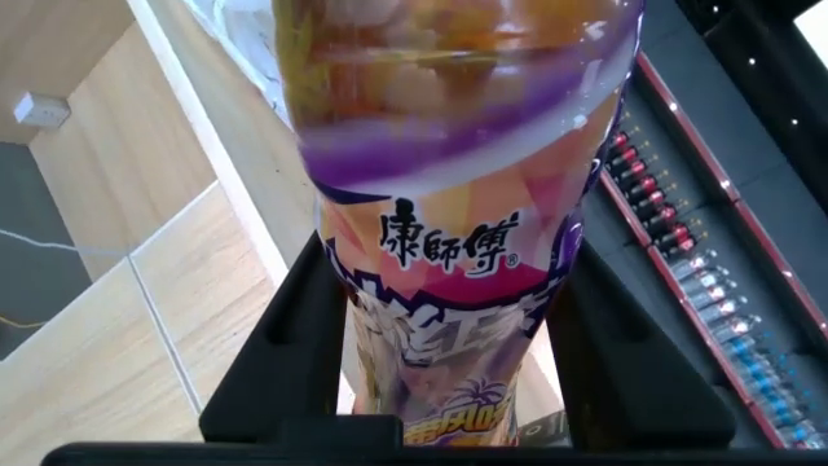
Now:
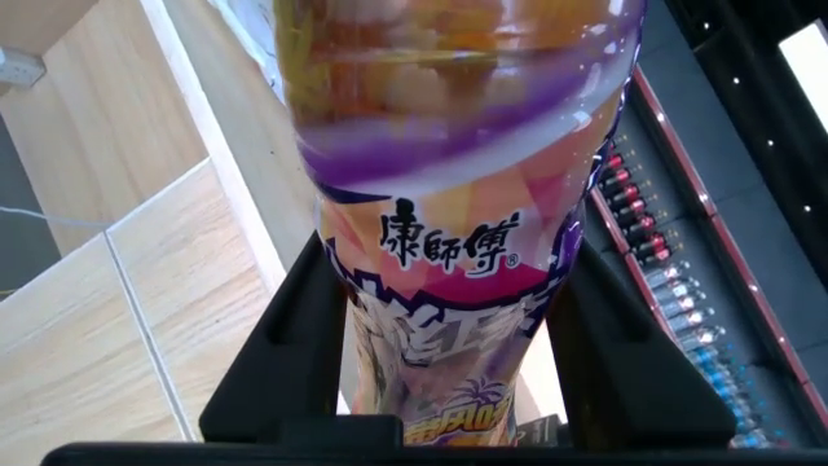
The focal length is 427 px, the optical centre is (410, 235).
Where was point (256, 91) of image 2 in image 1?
[259, 114]
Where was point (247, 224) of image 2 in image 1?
[256, 240]
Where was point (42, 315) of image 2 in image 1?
[77, 338]
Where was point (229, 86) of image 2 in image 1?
[233, 111]
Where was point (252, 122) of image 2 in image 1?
[257, 143]
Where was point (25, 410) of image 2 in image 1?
[67, 430]
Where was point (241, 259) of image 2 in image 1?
[253, 273]
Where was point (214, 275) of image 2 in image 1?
[229, 289]
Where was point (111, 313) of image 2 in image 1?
[139, 333]
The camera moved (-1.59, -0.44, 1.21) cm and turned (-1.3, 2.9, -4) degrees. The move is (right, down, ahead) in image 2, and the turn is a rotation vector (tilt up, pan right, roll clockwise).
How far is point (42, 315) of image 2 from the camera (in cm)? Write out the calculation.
Same point in image 1: (77, 338)
Lens distortion: small
Without the rotation = (77, 338) rotated by (1.3, -2.9, 4) degrees = (36, 307)
Shift in y = 307 - 315 = -8 px, too small to triangulate
Depth: about 41.3 cm
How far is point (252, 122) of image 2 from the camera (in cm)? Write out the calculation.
Same point in image 1: (257, 143)
Lens distortion: small
Without the rotation = (257, 143) rotated by (1.3, -2.9, 4) degrees = (239, 119)
Shift in x = 239 - 252 = -13 px
Pixels from centre = 239 - 410 = -171 px
Depth = (focal length * move right - pixels from centre * move ahead) / shift = (427 * (-1.59) - (-171) * 1.21) / (-13) = (-678.93 - (-206.91)) / (-13) = -472.02 / (-13) = 36.3 cm
